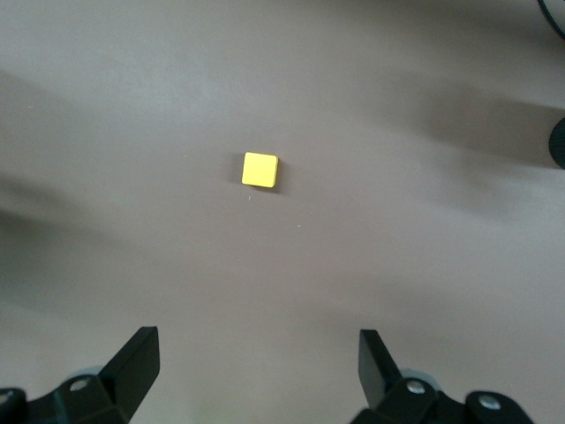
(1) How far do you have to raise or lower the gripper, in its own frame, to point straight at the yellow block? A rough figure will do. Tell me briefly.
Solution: Target offset 88 millimetres up.
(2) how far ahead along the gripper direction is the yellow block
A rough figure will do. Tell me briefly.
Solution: About 383 millimetres, forward only.
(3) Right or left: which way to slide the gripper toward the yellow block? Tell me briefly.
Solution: The answer is left.
